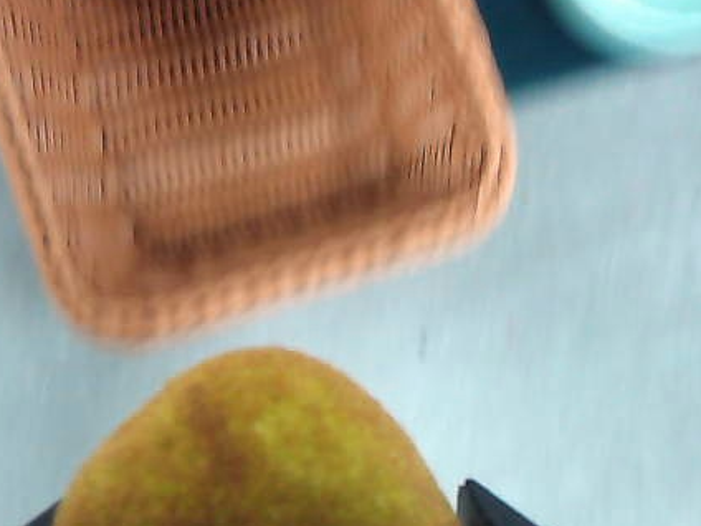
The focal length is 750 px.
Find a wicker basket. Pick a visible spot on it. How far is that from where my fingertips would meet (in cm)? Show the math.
Where the fingertips would meet: at (286, 505), depth: about 12.3 cm
Wicker basket: at (270, 129), depth: about 35.3 cm
Ahead = object depth - fingertip depth = 35.3 - 12.3 = 23.0 cm
Right of the fingertips: about -0.6 cm
Down from the fingertips: about -12.1 cm
Straight-line distance = sqrt(ahead^2 + right^2 + down^2) = sqrt(23.0^2 + (-0.6)^2 + (-12.1)^2) = 26.0 cm
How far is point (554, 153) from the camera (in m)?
0.368
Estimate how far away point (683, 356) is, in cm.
36.5
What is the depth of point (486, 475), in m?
0.360
